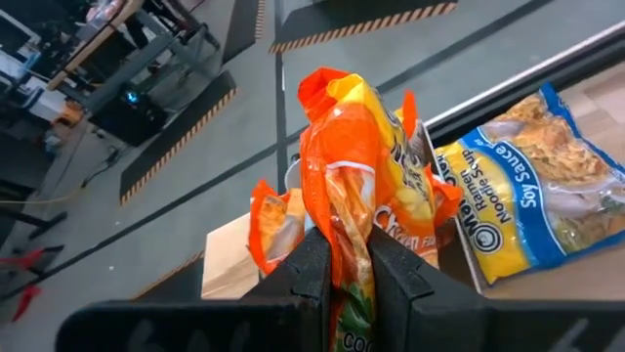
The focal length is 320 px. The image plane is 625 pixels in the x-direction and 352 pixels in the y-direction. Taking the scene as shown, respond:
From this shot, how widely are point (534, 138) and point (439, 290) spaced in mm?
236

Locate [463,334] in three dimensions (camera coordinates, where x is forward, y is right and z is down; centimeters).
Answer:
(4.4, 2.1, 2.2)

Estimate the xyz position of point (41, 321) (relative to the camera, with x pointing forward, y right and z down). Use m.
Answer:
(2.438, -2.130, 1.104)

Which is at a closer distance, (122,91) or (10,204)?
(122,91)

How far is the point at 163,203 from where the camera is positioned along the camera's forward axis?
2268 mm

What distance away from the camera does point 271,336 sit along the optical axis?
0.04 meters

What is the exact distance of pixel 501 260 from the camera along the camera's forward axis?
0.744 ft

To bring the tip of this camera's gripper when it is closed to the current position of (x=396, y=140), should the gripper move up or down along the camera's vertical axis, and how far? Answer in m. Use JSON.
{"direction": "up", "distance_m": 0.033}

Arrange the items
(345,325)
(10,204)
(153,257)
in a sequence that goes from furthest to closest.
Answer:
(10,204) > (153,257) > (345,325)

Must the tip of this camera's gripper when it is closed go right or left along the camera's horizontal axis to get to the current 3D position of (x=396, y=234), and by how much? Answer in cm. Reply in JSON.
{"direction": "right", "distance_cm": 1.9}

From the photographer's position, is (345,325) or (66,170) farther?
(66,170)

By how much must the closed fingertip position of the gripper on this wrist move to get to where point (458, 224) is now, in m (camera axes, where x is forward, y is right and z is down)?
(0.134, 0.101, 0.016)

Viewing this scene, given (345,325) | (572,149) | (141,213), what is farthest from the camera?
(141,213)

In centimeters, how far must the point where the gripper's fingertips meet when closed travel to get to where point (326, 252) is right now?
3.0

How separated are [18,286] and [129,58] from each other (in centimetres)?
247.1

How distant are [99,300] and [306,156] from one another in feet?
8.62

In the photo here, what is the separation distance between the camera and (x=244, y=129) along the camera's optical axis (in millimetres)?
2142

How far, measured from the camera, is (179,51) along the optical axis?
8.657ft

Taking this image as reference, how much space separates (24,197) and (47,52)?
2.16m

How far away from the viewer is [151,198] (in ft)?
7.88

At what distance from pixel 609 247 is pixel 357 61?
179.3 cm

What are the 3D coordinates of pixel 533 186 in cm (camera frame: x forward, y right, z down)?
(22.6, 15.8, 0.5)

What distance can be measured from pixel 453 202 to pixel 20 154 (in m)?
5.51

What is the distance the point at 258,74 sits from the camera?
2.41 m

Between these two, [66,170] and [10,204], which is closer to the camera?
[10,204]

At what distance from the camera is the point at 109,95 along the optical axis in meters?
2.72

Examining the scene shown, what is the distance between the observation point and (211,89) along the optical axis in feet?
9.01
